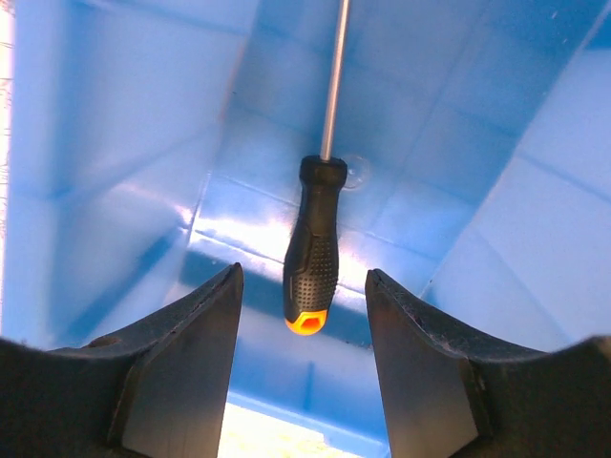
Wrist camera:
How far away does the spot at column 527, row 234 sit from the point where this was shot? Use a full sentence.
The camera is separated from the spot at column 527, row 234 by 14.6 centimetres.

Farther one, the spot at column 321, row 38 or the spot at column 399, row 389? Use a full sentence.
In terms of distance to the camera, between the spot at column 321, row 38 and the spot at column 399, row 389 the larger belongs to the spot at column 321, row 38.

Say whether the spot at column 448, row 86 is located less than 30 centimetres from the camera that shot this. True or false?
True

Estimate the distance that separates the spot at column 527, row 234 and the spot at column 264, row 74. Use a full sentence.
Taking depth into account, the spot at column 527, row 234 and the spot at column 264, row 74 are 12.7 centimetres apart.

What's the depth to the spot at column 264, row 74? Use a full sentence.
In this image, the depth of the spot at column 264, row 74 is roughly 16.4 centimetres.

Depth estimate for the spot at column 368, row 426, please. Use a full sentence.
The camera depth at the spot at column 368, row 426 is 17.9 centimetres.

